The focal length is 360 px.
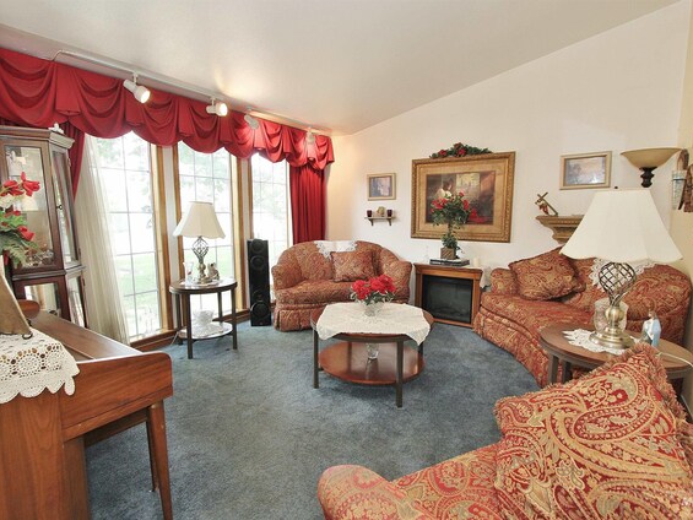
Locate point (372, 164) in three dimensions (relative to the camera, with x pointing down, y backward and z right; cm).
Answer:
(-139, -532, 37)

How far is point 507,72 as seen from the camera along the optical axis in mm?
4195

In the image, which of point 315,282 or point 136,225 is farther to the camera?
point 315,282

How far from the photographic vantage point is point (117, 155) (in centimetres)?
336

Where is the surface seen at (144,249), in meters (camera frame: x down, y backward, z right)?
(-0.11, -3.61, -2.07)

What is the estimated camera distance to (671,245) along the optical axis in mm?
1667

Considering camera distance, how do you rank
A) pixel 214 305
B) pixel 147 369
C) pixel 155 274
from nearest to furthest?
pixel 147 369
pixel 155 274
pixel 214 305

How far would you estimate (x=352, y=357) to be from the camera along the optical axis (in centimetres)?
308

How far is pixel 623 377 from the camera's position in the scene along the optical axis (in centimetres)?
94

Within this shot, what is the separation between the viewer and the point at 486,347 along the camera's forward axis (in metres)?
3.69

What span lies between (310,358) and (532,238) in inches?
111

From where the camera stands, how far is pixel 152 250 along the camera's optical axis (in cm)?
368

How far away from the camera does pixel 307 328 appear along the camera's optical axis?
4.18 m

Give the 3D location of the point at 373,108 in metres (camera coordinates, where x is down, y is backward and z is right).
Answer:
(-1.92, -4.60, 0.33)

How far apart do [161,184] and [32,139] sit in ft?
4.32

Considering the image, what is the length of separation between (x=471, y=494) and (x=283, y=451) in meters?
1.25

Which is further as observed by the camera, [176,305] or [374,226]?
[374,226]

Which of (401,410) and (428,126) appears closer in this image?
(401,410)

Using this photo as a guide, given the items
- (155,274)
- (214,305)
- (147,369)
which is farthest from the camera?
(214,305)

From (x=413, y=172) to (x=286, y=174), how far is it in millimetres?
1780

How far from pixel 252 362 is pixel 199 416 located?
35.4 inches

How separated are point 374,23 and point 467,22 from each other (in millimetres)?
812

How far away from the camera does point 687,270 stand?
276 cm
